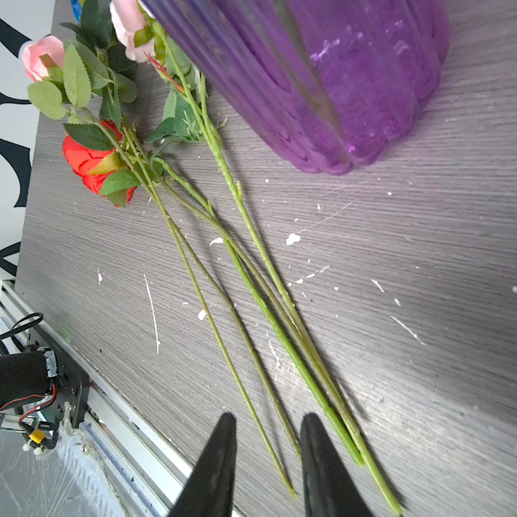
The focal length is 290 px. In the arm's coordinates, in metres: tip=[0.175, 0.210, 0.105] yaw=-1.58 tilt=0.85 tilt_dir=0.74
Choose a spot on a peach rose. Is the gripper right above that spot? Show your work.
Peach rose: pixel (48, 45)
Going straight down, the gripper lands at: (368, 368)
Gap right in the picture ~ -0.297 m
Gap up in the picture ~ 0.290 m
Picture right, in the arm's axes = (cos(yaw), sin(yaw)) = (cos(-1.58), sin(-1.58)) = (-0.009, -1.000)
Picture up, in the arm's axes = (-sin(yaw), cos(yaw)) = (1.000, -0.009)
Move = gap right * picture right + gap up * picture up = -0.297 * (-0.009, -1.000) + 0.290 * (1.000, -0.009) = (0.293, 0.294) m
Target = tip + move = (0.175, 0.210) + (0.293, 0.294) = (0.468, 0.504) m
Distance to move = sqrt(0.293**2 + 0.294**2) = 0.415 m
Lined up (within 0.02 m)? 0.415 >= 0.02, so no
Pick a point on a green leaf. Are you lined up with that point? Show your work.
Green leaf: pixel (43, 92)
Going straight down, the gripper lands at: (368, 368)
Gap right in the picture ~ -0.305 m
Gap up in the picture ~ 0.244 m
Picture right, in the arm's axes = (cos(yaw), sin(yaw)) = (cos(-1.58), sin(-1.58)) = (-0.009, -1.000)
Picture up, in the arm's axes = (-sin(yaw), cos(yaw)) = (1.000, -0.009)
Move = gap right * picture right + gap up * picture up = -0.305 * (-0.009, -1.000) + 0.244 * (1.000, -0.009) = (0.247, 0.303) m
Target = tip + move = (0.175, 0.210) + (0.247, 0.303) = (0.422, 0.513) m
Distance to move = sqrt(0.247**2 + 0.303**2) = 0.391 m
Lined up (within 0.02 m)? 0.391 >= 0.02, so no
